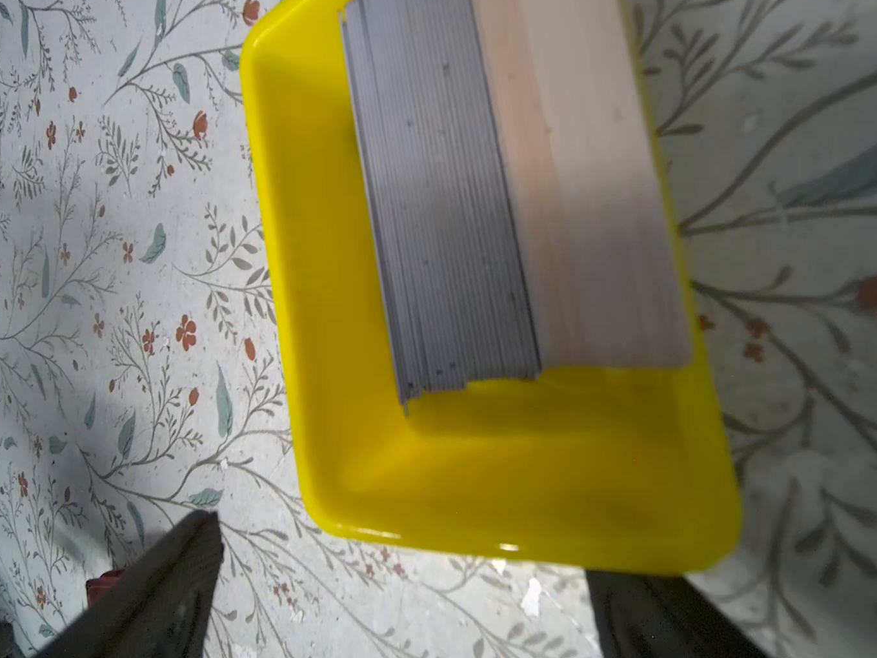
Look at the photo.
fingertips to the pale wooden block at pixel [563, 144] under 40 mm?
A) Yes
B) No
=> B) No
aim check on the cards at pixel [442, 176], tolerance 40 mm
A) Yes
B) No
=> B) No
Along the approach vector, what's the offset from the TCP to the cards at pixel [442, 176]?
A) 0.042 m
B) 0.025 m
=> B) 0.025 m
